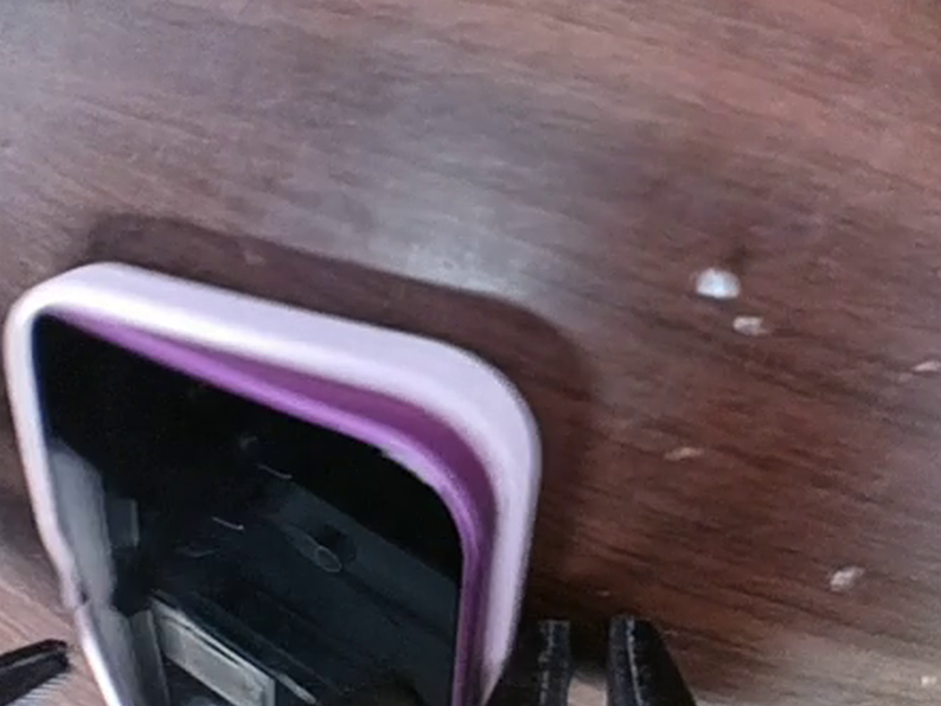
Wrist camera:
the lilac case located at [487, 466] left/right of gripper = left
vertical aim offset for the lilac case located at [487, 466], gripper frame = up by 3.6 centimeters
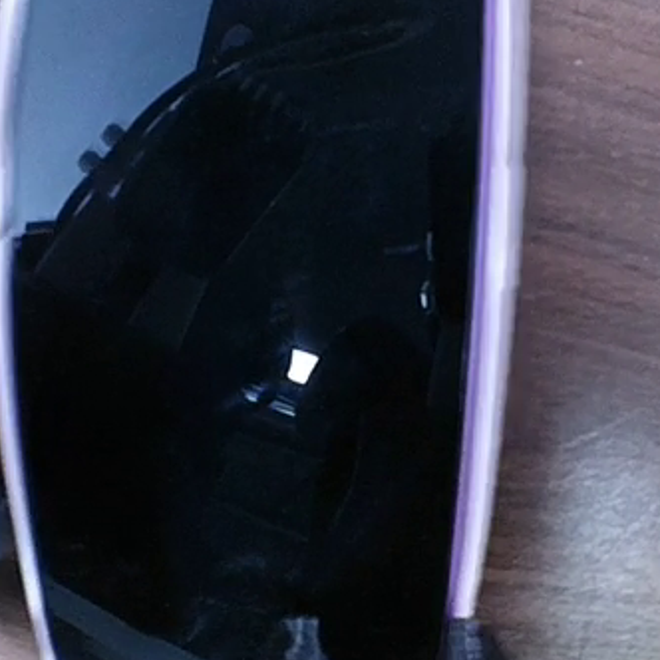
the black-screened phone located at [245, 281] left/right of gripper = left
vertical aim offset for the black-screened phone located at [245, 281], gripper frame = up by 5.3 centimeters
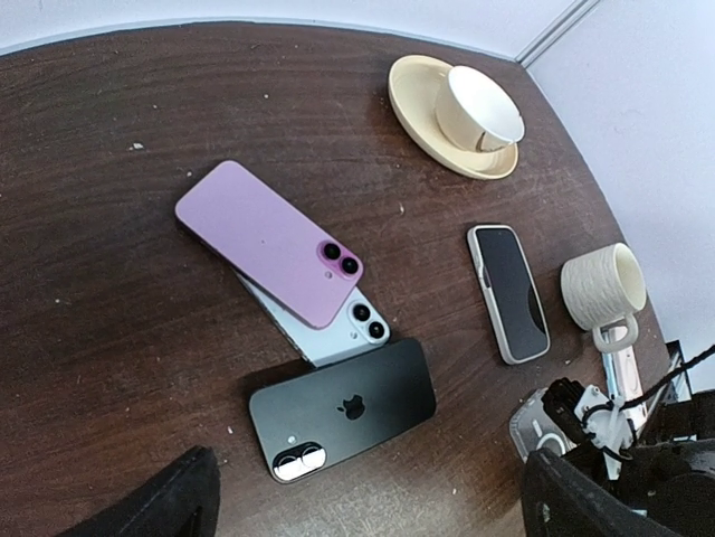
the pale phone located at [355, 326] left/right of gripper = left
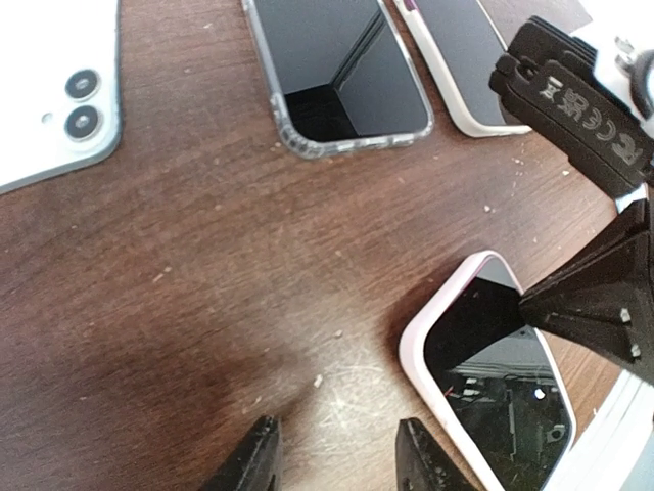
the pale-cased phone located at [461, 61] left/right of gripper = right
